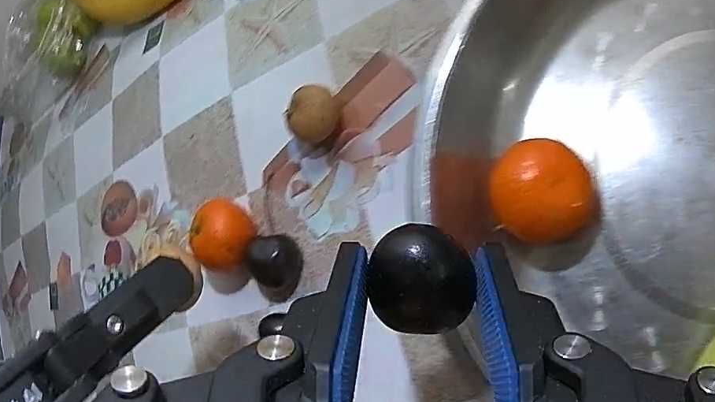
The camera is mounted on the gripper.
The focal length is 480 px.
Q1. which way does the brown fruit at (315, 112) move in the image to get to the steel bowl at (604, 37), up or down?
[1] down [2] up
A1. [2]

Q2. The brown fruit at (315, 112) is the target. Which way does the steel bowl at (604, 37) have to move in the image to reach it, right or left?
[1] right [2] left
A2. [2]

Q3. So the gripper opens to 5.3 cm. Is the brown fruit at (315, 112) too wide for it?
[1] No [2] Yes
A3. [1]

